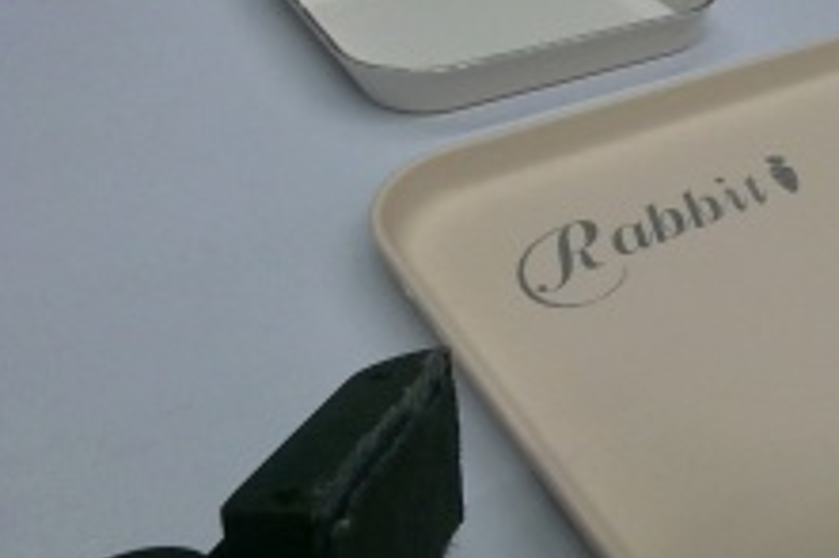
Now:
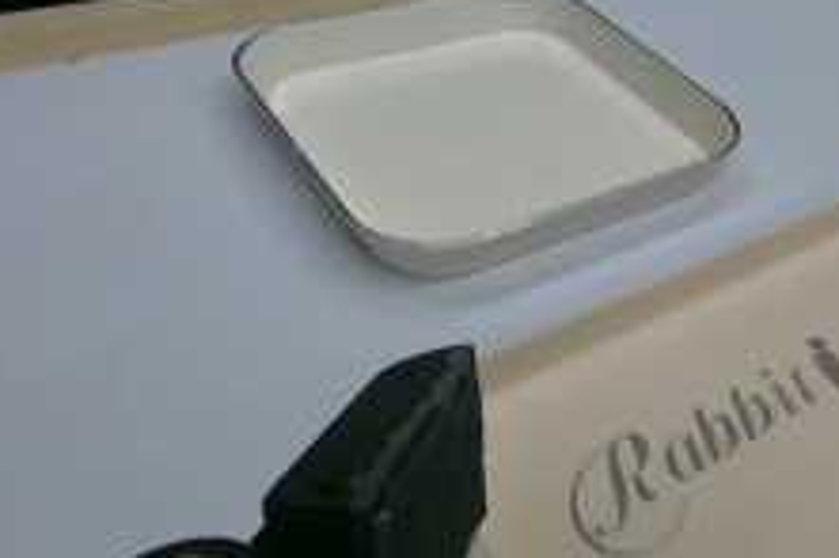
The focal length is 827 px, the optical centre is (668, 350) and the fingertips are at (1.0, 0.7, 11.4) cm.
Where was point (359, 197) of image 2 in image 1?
[353, 40]
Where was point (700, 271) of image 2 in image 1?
[660, 94]
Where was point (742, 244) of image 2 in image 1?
[703, 73]
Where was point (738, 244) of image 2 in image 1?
[699, 73]
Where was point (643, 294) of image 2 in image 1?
[603, 109]
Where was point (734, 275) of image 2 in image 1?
[697, 103]
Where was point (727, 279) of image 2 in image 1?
[689, 106]
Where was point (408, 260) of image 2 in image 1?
[395, 95]
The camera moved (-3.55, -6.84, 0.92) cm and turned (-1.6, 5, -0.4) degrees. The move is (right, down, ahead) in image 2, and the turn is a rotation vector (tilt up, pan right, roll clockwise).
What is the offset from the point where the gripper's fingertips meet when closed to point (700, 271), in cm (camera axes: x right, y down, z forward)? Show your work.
Match in image 1: (660, 94)
Lens distortion: small
With the camera's turn undone = (660, 94) rotated by (1.6, -5, 0.4) degrees = (589, 67)
Disparity in y = 67 - 271 = -204 px
Pixels from centre = 67 - 350 = -283 px
Depth = (focal length * move down - pixels from centre * move ahead) / disparity = (827 * (-6.84) - (-283) * 0.92) / (-204) = (-5656.68 - (-260.36)) / (-204) = -5396.32 / (-204) = 26.5 cm
Right of the camera = (x - centre x) * depth / focal length = (700 - 668) * 26.5 / 827 = 1.0 cm
Down from the camera = (y - centre y) * depth / focal length = (271 - 350) * 26.5 / 827 = -2.5 cm
Offset = (right, down, depth) - fingertips = (1.0, -2.5, 26.5) - (1.0, 0.7, 11.4) = (0.0, -3.2, 15.1) cm
If I closed now, would that point be between the fingertips? no
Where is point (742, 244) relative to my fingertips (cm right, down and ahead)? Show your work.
Match in image 1: (703, 73)
Lens distortion: small
With the camera's turn undone = (703, 73) rotated by (1.6, -5, 0.4) degrees = (633, 47)
Disparity in y = 47 - 244 = -197 px
Pixels from centre = 47 - 350 = -303 px
Depth = (focal length * move down - pixels from centre * move ahead) / disparity = (827 * (-6.84) - (-303) * 0.92) / (-197) = (-5656.68 - (-278.76)) / (-197) = -5377.92 / (-197) = 27.3 cm
Right of the camera = (x - centre x) * depth / focal length = (742 - 668) * 27.3 / 827 = 2.4 cm
Down from the camera = (y - centre y) * depth / focal length = (244 - 350) * 27.3 / 827 = -3.5 cm
Offset = (right, down, depth) - fingertips = (2.4, -3.5, 27.3) - (1.0, 0.7, 11.4) = (1.4, -4.2, 15.9) cm
If I closed now, would that point be between the fingertips? no
